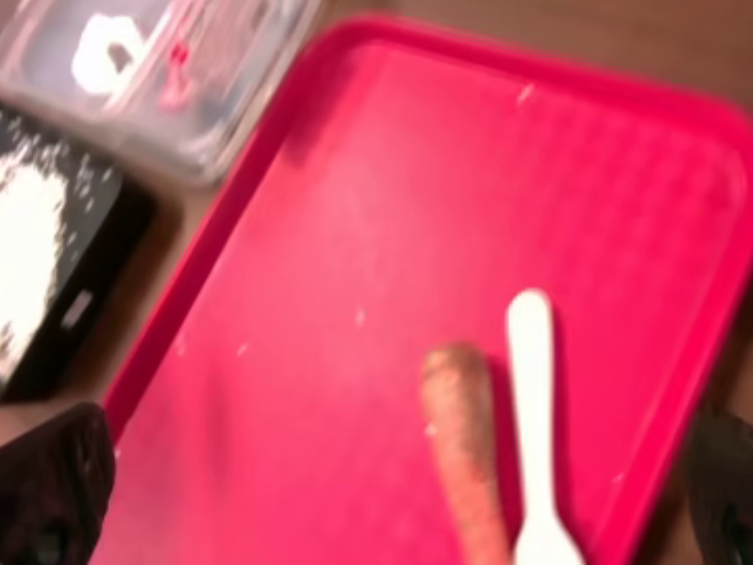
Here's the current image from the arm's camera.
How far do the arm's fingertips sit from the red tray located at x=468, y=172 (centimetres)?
30.2cm from the fingertips.
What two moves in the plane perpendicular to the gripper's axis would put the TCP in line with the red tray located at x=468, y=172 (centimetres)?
It's 3.9cm to the right and 8.1cm down in the gripper's frame.
